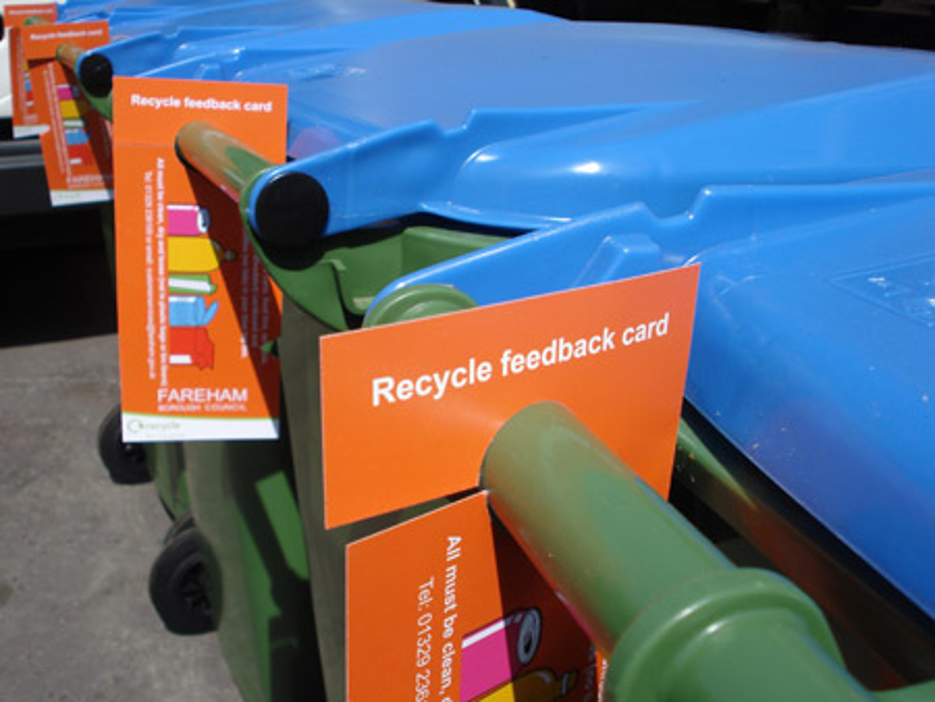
| camera depth of the black caster wheel at (181, 584) | 2.42 metres |
| the black caster wheel at (181, 584) real-world length | 0.19 metres |
